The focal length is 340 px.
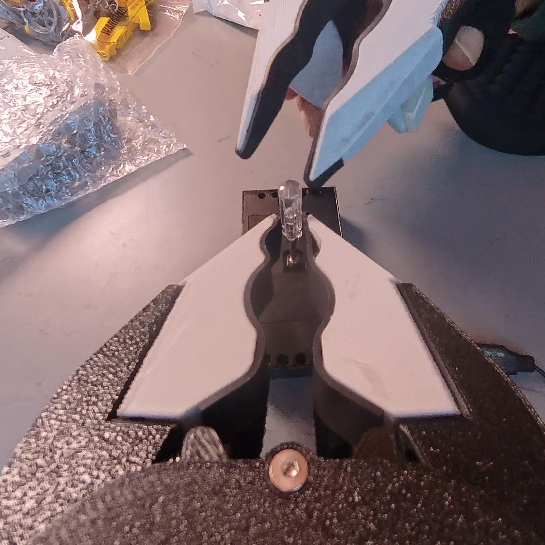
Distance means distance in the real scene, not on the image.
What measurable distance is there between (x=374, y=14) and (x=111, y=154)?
184 mm

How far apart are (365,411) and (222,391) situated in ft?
0.093

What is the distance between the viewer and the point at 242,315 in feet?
0.288

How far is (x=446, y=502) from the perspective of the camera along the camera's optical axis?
4.9 centimetres

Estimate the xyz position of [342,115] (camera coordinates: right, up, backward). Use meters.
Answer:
(0.025, 0.056, -0.115)

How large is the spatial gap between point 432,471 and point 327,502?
0.056 ft

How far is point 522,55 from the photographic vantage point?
249 millimetres

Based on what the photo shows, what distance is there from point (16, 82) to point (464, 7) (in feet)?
0.837

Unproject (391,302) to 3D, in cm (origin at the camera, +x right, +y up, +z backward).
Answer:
(3.2, -0.8, -8.9)

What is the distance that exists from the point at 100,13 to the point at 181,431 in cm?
37.1

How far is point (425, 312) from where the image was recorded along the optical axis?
8.5cm

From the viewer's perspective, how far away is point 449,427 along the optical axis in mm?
61

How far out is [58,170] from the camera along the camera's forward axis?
220 millimetres

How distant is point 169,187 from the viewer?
0.235m

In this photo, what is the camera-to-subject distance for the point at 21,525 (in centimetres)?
5.5

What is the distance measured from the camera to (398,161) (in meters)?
0.234

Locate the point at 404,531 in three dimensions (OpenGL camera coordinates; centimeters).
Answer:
(1.8, -3.5, -4.6)
